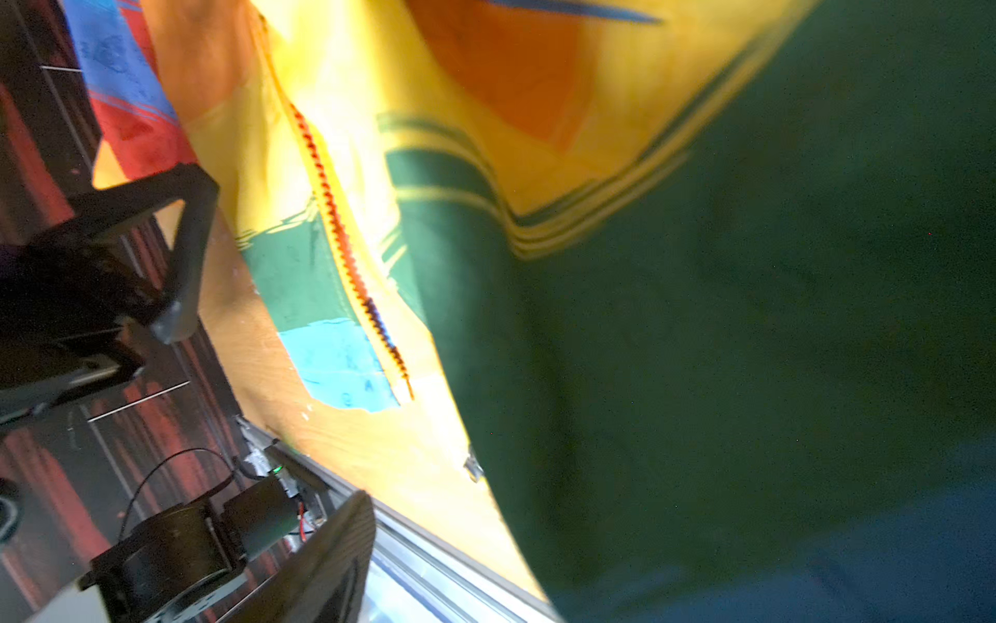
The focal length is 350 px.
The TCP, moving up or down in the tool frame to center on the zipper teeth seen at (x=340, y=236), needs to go 4.8cm up.
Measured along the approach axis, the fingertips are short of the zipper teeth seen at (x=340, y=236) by 8.0cm.
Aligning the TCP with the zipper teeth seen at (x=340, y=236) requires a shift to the left.
